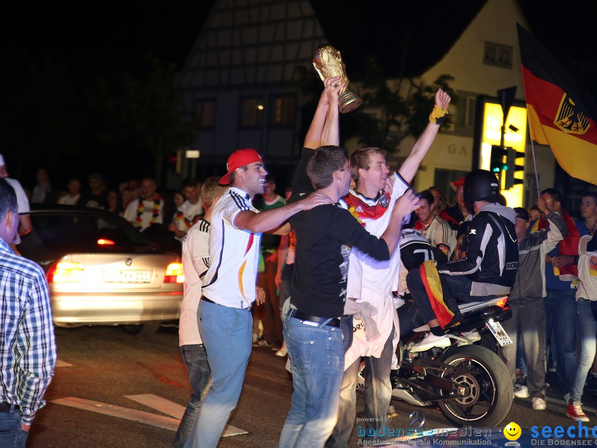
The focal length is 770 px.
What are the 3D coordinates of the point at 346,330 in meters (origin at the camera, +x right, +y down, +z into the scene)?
(0.27, 0.61, 4.44)

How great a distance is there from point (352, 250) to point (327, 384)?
94cm

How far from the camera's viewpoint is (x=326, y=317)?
166 inches

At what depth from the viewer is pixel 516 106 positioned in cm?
1433

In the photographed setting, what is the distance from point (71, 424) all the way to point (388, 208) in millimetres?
2999

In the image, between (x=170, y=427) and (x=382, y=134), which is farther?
(x=382, y=134)

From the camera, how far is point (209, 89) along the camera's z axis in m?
35.6

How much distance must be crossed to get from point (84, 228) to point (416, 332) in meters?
5.31

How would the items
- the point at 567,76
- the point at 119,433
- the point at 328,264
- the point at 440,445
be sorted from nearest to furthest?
the point at 440,445 < the point at 328,264 < the point at 119,433 < the point at 567,76

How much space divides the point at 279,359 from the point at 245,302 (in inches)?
182

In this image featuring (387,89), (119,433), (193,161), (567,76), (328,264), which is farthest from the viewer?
(193,161)

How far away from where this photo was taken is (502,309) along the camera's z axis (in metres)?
6.30

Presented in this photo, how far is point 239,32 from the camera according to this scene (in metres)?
34.1

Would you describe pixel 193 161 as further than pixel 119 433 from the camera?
Yes

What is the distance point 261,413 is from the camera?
6534 mm

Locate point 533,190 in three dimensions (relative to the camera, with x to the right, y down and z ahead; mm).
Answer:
(9612, -1362, 31412)

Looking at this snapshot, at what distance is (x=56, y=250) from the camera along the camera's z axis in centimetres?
901

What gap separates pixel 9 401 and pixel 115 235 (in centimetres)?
712

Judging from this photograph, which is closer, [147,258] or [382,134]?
[147,258]

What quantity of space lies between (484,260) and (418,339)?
857 mm

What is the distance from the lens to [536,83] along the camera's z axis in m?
8.38

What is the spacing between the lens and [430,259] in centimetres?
641

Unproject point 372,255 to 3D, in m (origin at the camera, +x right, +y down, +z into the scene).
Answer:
(0.39, 0.17, 4.07)
